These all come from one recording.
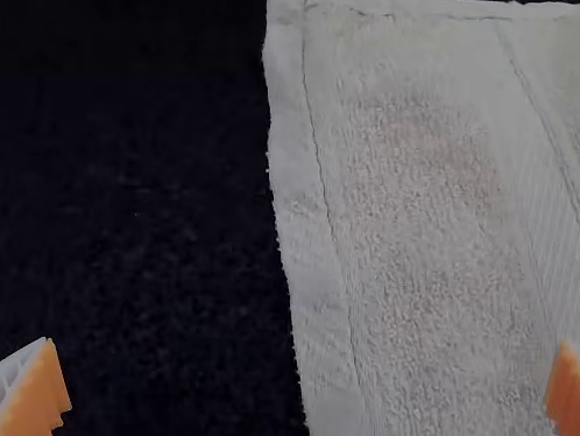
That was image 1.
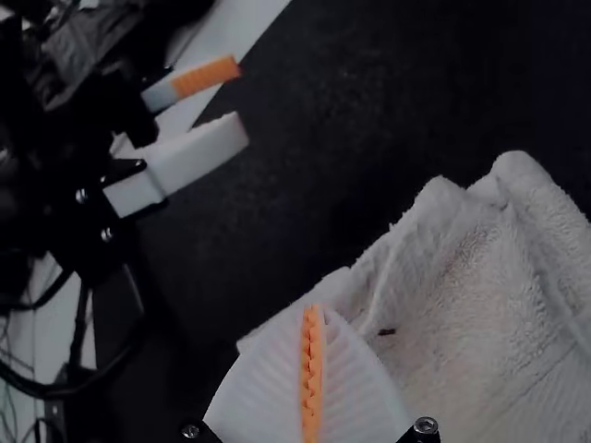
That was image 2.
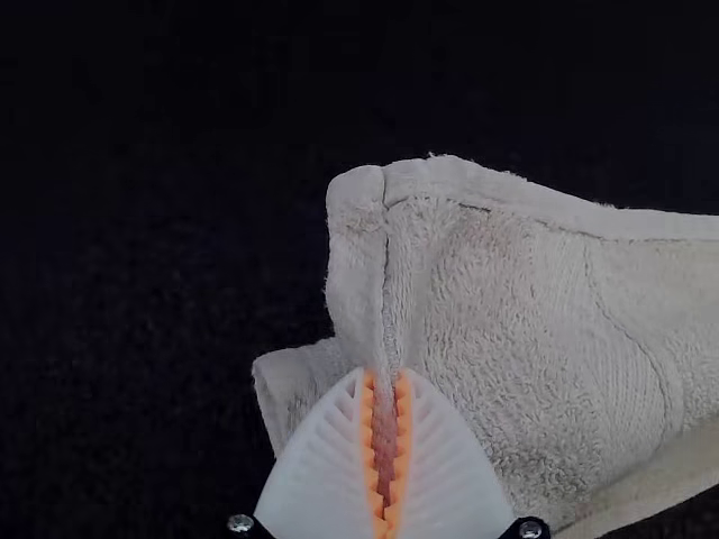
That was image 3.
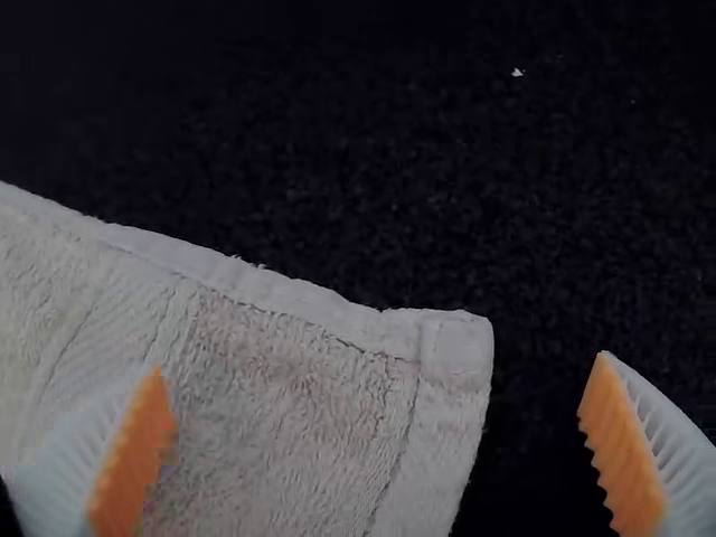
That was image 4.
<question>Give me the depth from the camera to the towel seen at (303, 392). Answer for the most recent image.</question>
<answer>11.7 centimeters.</answer>
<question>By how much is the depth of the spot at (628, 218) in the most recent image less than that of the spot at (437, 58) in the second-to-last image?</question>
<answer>14.5 centimeters.</answer>
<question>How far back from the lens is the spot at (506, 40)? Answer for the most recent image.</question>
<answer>14.4 centimeters.</answer>
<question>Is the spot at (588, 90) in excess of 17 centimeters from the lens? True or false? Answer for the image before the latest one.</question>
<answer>True.</answer>
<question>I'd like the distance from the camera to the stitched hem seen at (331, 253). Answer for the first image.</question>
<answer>16.3 centimeters.</answer>
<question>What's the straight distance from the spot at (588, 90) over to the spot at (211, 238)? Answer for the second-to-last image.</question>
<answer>19.0 centimeters.</answer>
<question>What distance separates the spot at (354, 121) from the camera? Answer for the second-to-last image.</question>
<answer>24.4 centimeters.</answer>
